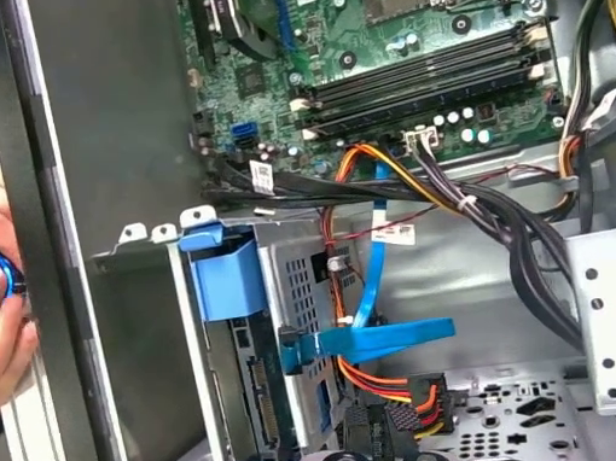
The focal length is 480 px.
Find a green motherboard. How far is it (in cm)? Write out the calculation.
Location: (405, 46)
Edge pixels: (190, 63), (552, 63)
Apparent size = 552 - 190 = 362 px
Actual size ≈ 24.7 cm
Distance from the camera = focal length × actual size / apparent size = 480 × 24.7 / 362 = 32.8 cm
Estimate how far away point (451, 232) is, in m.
0.326
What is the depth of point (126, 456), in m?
0.209
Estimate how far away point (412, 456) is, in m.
0.117
